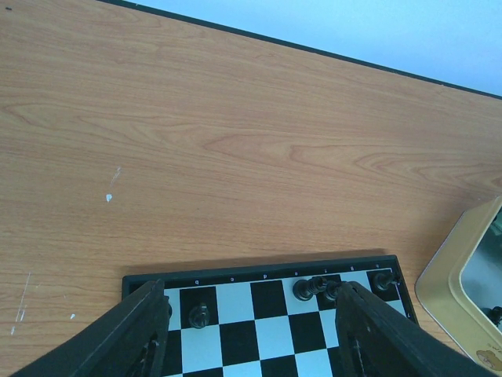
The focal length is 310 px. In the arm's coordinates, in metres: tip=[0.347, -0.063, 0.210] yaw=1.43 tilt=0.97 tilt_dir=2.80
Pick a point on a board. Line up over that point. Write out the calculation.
Board: pixel (262, 333)
Spot straight below the gripper: (191, 336)
Offset right in the image ≈ 0.060 m
Offset up in the image ≈ 0.003 m
Image right, in the arm's axes = (cos(yaw), sin(yaw)) = (cos(1.43), sin(1.43)) = (0.140, 0.990)
Image up, in the arm's axes = (-sin(yaw), cos(yaw)) = (-0.990, 0.140)
Move = offset right · image right + offset up · image up = 0.060 · (0.140, 0.990) + 0.003 · (-0.990, 0.140) = (0.005, 0.060) m
Goal = tip + move = (0.347, -0.063) + (0.005, 0.060) = (0.352, -0.003) m
Length of the move = √(0.005² + 0.060²) = 0.060 m
Lined up already (within 0.02 m)? 0.060 ≥ 0.02, so no
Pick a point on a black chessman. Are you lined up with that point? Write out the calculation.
Black chessman: pixel (303, 288)
Spot straight below the gripper: (191, 336)
Offset right in the image ≈ 0.098 m
Offset up in the image ≈ 0.041 m
Image right, in the arm's axes = (cos(yaw), sin(yaw)) = (cos(1.43), sin(1.43)) = (0.140, 0.990)
Image up, in the arm's axes = (-sin(yaw), cos(yaw)) = (-0.990, 0.140)
Move = offset right · image right + offset up · image up = 0.098 · (0.140, 0.990) + 0.041 · (-0.990, 0.140) = (-0.027, 0.103) m
Goal = tip + move = (0.347, -0.063) + (-0.027, 0.103) = (0.320, 0.040) m
Length of the move = √((-0.027)² + 0.103²) = 0.106 m
Lined up (within 0.02 m)? 0.106 ≥ 0.02, so no
